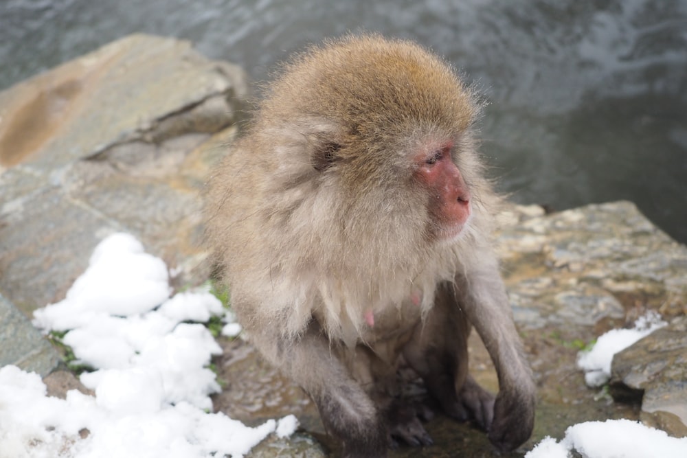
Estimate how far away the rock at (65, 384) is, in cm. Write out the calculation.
Endpoints: (48, 394), (92, 390)
Real size ~ 18.7 cm
Apparent size = sqrt((92 - 48)**2 + (394 - 390)**2) = 44 px
Focal length ~ 700 px
Distance from the camera = focal length * real size / apparent size = 700 * 18.7 / 44 = 297.5 cm
